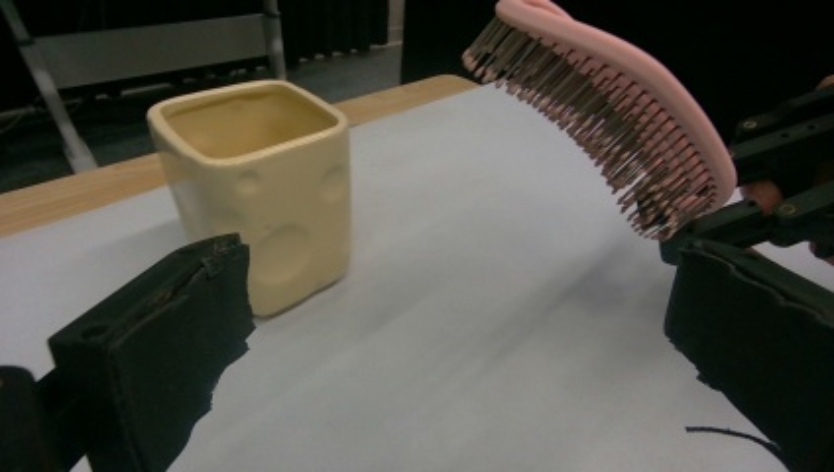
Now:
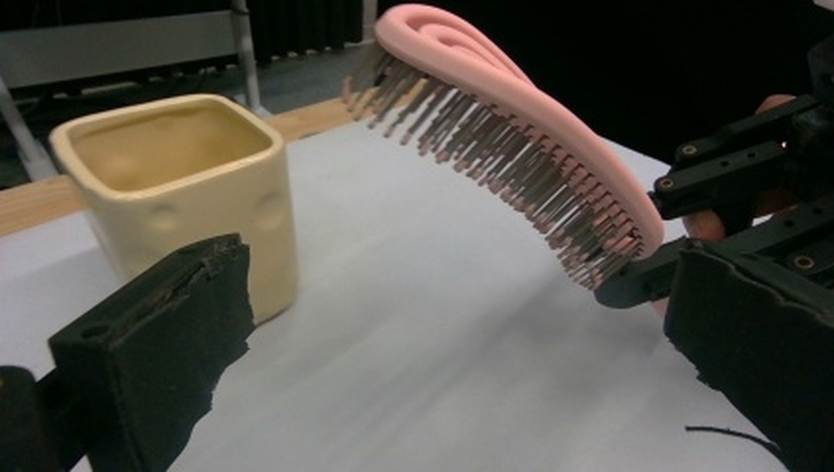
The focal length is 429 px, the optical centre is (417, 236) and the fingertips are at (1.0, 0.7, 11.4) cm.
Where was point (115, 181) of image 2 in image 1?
[207, 151]
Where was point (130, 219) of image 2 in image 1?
[221, 184]
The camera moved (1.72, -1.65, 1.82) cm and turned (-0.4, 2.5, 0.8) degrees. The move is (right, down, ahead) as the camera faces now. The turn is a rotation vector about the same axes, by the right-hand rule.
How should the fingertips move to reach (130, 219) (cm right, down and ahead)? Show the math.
In image 1: (221, 184)
Lens distortion: small
With the camera's turn undone = (221, 184) rotated by (0.4, -2.5, -0.8) degrees = (197, 183)
Parallax in x = 197 − 130 = 67 px
Pixels from centre = 197 − 417 = -220 px
Depth = (focal length × move right − pixels from centre × move ahead) / parallax = (429 × 1.72 − (-220) × 1.82) / 67 = (737.88 − (-400.4)) / 67 = 1138.28 / 67 = 17.0 cm
Right of the camera = (x − centre x) × depth / focal length = (130 − 417) × 17.0 / 429 = -11.4 cm
Down from the camera = (y − centre y) × depth / focal length = (219 − 236) × 17.0 / 429 = -0.7 cm
From the fingertips = (right, down, depth) − fingertips = (-11.4, -0.7, 17.0) − (1.0, 0.7, 11.4) = (-12.4, -1.4, 5.6) cm
Is that point where the fingertips would close? no
